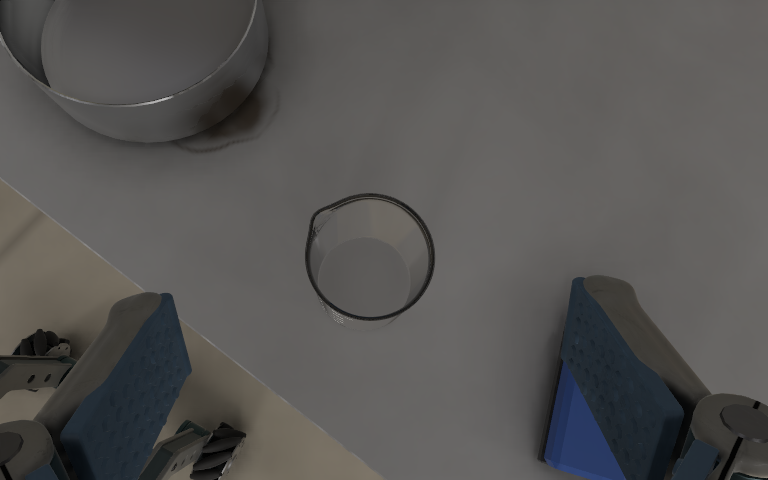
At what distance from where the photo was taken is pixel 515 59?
0.431 m

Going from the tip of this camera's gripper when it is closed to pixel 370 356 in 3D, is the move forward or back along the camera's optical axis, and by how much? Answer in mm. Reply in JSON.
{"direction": "forward", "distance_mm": 233}

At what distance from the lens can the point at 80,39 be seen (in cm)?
40.5

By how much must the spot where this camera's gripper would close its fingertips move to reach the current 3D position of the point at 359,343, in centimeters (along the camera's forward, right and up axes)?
(23.5, -1.5, -5.1)

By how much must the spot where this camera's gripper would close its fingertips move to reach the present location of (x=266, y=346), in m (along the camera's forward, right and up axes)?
(0.229, -0.078, -0.052)

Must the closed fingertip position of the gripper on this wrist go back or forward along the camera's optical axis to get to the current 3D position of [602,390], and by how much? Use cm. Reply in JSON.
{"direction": "back", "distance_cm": 2.2}

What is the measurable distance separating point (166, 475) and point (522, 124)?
73.1cm

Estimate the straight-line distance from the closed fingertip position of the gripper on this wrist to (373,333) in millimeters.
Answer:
241

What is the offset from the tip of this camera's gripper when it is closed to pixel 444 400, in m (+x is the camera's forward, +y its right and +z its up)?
(0.230, 0.044, -0.089)

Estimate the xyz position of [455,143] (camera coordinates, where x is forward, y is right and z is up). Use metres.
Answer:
(0.410, 0.055, 0.074)

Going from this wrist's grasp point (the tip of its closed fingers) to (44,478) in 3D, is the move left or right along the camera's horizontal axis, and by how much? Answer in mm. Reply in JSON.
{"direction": "left", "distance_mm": 50}

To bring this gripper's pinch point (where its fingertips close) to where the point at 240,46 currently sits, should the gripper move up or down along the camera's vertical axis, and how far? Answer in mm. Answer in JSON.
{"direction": "up", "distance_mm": 149}

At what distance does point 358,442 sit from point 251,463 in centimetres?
79.5

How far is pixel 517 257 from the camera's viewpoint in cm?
39.2

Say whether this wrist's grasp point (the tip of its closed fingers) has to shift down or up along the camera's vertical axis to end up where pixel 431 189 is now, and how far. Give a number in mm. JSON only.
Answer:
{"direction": "up", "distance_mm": 59}

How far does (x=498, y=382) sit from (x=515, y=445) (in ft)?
0.140

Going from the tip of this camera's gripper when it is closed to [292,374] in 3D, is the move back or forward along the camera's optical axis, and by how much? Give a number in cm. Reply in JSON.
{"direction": "forward", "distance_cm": 22.6}

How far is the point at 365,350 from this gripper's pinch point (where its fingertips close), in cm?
24.1

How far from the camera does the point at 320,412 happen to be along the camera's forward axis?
35.7cm

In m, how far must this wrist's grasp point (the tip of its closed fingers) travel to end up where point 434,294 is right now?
0.250
